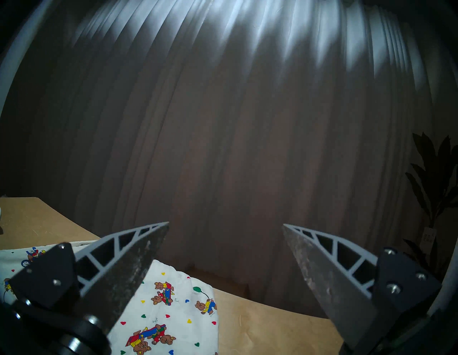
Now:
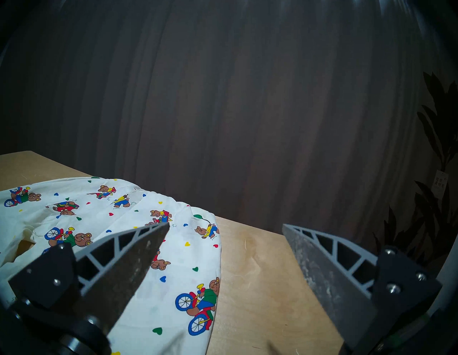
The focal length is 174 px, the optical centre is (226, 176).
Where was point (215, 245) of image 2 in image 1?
[214, 322]
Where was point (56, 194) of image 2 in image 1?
hidden
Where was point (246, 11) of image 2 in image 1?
[247, 81]
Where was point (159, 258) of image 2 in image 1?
[166, 334]
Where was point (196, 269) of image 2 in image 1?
[197, 344]
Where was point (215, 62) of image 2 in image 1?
[218, 127]
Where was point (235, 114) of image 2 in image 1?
[234, 174]
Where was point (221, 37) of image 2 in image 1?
[224, 105]
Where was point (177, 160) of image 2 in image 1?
[177, 214]
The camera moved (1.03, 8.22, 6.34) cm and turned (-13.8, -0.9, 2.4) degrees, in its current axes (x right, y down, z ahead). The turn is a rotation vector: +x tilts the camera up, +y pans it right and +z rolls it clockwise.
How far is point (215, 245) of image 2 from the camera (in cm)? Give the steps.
Same point in image 1: (214, 322)
Lens distortion: too large to triangulate
Depth by eye ≈ 29.1 cm
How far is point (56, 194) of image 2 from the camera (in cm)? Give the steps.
Same point in image 1: hidden, so can't triangulate
Depth by eye ≈ 30.8 cm
